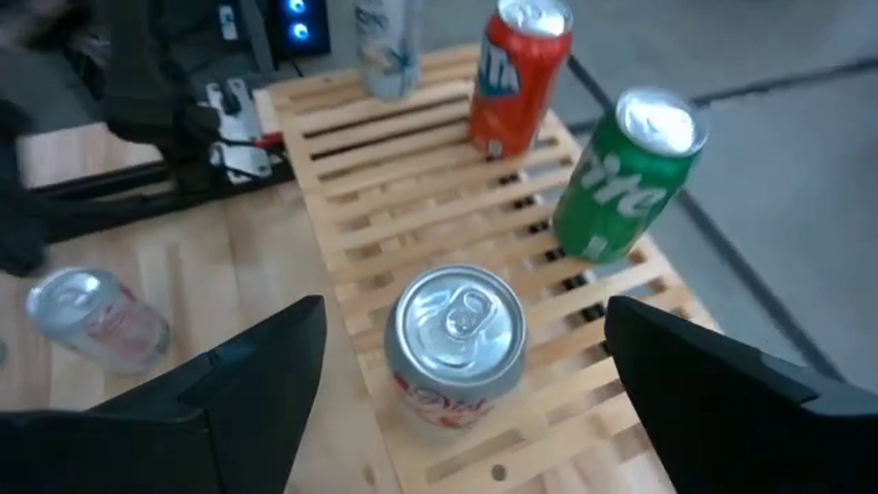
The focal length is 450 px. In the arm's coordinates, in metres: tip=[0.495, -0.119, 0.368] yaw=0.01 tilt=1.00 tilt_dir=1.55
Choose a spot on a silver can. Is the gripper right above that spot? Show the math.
Silver can: at (87, 313)
Going straight down, the gripper lands at: (440, 468)
Offset right in the picture ≈ -0.278 m
Offset up in the picture ≈ 0.114 m
Picture right, in the arm's axes = (cos(yaw), sin(yaw)) = (cos(0.01), sin(0.01)) = (1.000, 0.010)
Picture up, in the arm's axes = (-sin(yaw), cos(yaw)) = (-0.010, 1.000)
Move = offset right · picture right + offset up · picture up = -0.278 · (1.000, 0.010) + 0.114 · (-0.010, 1.000) = (-0.279, 0.111) m
Goal = tip + move = (0.495, -0.119) + (-0.279, 0.111) = (0.216, -0.008) m
Length of the move = √((-0.279)² + 0.111²) = 0.300 m
Lined up (within 0.02 m)? 0.300 ≥ 0.02, so no
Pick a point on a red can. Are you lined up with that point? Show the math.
Red can: at (528, 39)
Going straight down, the gripper lands at: (440, 468)
Offset right in the picture ≈ 0.054 m
Offset up in the picture ≈ 0.246 m
Picture right, in the arm's axes = (cos(yaw), sin(yaw)) = (cos(0.01), sin(0.01)) = (1.000, 0.010)
Picture up, in the arm's axes = (-sin(yaw), cos(yaw)) = (-0.010, 1.000)
Move = offset right · picture right + offset up · picture up = 0.054 · (1.000, 0.010) + 0.246 · (-0.010, 1.000) = (0.052, 0.247) m
Goal = tip + move = (0.495, -0.119) + (0.052, 0.247) = (0.547, 0.128) m
Length of the move = √(0.052² + 0.247²) = 0.252 m
Lined up (within 0.02 m)? 0.252 ≥ 0.02, so no
